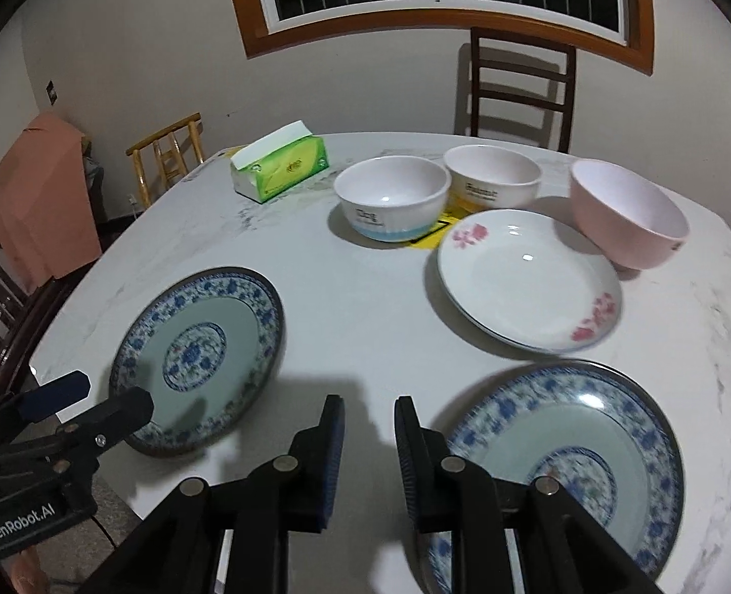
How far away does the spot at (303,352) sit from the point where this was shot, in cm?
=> 24.2 cm.
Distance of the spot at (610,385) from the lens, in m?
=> 0.162 m.
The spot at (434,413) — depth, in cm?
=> Its depth is about 19.4 cm.
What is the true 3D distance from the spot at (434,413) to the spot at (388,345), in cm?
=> About 6.5 cm, straight-line.
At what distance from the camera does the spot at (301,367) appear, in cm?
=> That's 23.3 cm.
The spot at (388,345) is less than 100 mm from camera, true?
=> No.
